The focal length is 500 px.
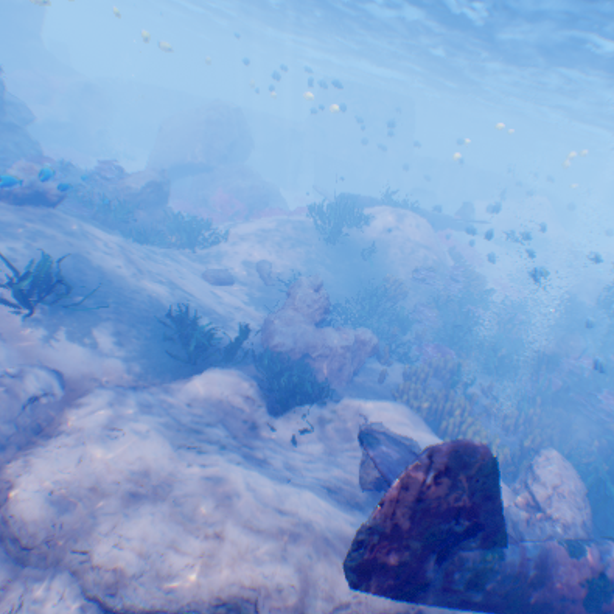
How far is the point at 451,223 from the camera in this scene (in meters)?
30.1

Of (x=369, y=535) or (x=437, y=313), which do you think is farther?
(x=437, y=313)

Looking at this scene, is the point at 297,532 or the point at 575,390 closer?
the point at 297,532

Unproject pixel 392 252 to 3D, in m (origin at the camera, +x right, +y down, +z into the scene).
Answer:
(3.75, -2.39, 21.28)

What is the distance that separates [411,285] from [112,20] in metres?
81.9

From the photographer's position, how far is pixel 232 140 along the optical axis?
100 feet

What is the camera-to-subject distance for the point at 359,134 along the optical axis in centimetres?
4679

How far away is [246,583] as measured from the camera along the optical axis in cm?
671

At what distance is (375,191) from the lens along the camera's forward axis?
4541 cm

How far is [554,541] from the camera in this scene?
616 centimetres

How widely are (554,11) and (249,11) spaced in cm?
2565

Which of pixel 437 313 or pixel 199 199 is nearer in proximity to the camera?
pixel 437 313

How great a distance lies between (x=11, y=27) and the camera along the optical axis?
32.1 meters

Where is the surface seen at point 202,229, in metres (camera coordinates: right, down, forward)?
(-4.16, -3.19, 20.23)

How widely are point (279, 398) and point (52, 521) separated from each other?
485cm

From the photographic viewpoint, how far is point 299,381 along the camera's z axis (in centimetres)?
1177

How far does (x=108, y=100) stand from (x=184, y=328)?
97.8ft

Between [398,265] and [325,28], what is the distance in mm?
22728

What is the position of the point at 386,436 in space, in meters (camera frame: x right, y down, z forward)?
(1.27, 2.02, 7.88)

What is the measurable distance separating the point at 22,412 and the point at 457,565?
6936 mm

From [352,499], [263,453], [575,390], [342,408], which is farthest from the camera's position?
[575,390]

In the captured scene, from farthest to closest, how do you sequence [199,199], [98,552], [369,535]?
[199,199]
[98,552]
[369,535]

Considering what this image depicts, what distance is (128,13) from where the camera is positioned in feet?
204
